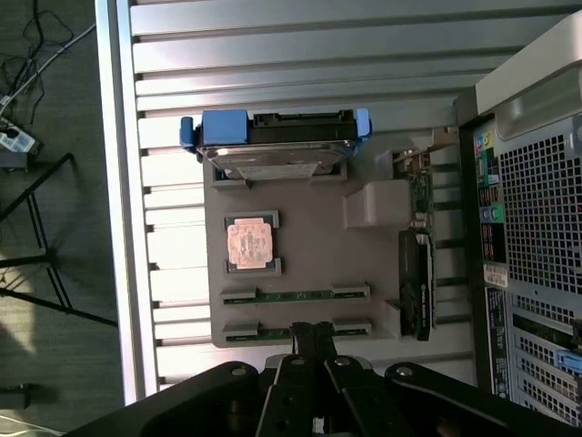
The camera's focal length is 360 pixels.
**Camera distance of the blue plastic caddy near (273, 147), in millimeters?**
Roughly 221 mm.

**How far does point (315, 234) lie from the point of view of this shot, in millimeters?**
That's 364 mm.

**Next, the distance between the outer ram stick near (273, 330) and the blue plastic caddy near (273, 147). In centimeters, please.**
I'd say 20.7 cm.

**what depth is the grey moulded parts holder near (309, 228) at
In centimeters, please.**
Approximately 36.4 cm.

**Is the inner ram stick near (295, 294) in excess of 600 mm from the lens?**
no

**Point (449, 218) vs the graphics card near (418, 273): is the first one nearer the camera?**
no

